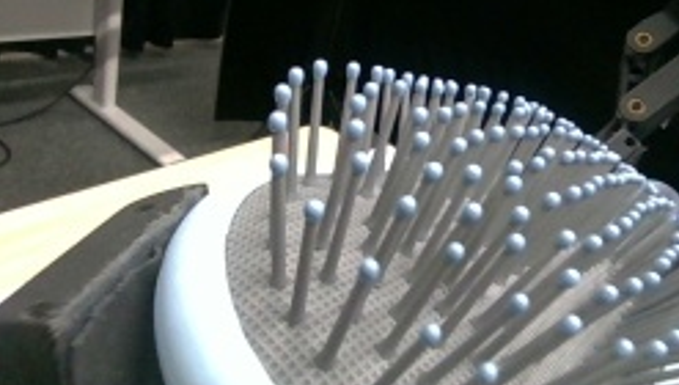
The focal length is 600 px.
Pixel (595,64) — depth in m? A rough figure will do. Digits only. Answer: 1.3
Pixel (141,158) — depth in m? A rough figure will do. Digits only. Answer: 1.8
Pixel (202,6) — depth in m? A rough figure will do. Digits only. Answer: 2.4
